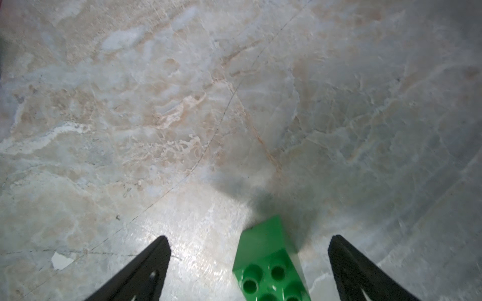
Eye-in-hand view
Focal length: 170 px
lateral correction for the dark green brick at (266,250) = right
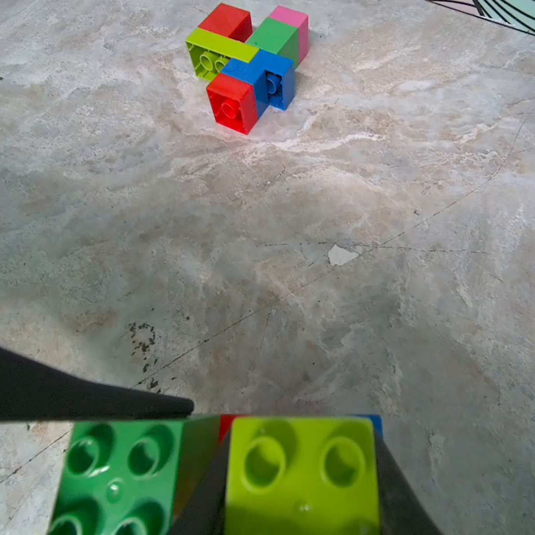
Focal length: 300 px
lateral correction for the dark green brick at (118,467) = left
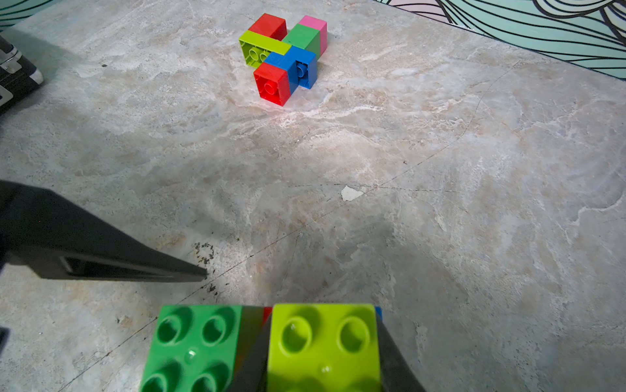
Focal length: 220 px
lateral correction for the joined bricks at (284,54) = left
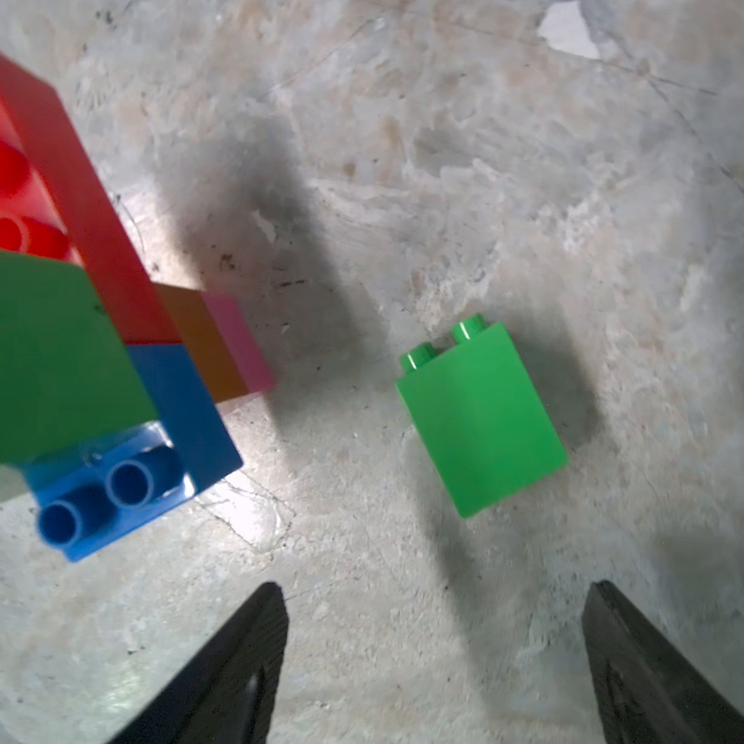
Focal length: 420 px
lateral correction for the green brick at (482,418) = right
